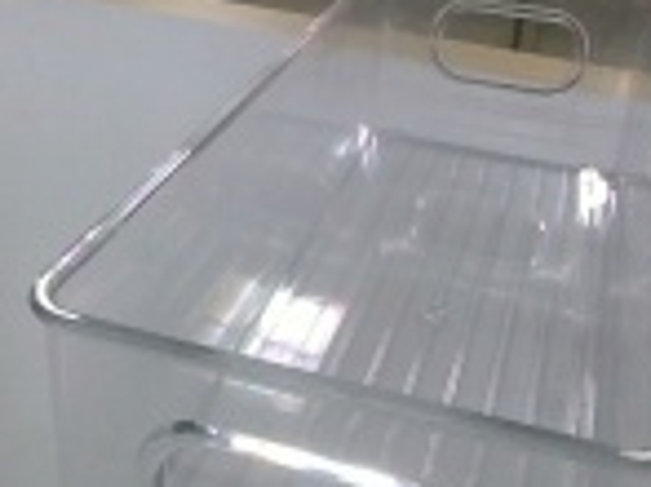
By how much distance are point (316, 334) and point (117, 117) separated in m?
0.16

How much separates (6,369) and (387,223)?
0.14 metres

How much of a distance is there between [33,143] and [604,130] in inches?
8.53

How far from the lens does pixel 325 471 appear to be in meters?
0.14

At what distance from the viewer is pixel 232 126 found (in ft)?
0.72

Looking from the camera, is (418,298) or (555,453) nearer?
(555,453)

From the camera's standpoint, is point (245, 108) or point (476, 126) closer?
point (245, 108)

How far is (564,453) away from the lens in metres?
0.13

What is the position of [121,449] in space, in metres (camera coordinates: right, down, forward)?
(-0.033, 0.033, 0.156)

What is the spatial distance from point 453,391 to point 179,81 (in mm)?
226

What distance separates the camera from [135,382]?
5.81 inches

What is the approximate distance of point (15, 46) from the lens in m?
0.45

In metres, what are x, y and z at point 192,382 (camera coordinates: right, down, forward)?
(-0.020, 0.020, 0.144)

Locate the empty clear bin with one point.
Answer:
(347, 382)

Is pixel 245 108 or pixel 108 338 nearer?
pixel 108 338

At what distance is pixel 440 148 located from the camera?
37.9cm

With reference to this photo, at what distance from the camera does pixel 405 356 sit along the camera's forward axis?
0.881 feet

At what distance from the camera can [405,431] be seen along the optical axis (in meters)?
0.14
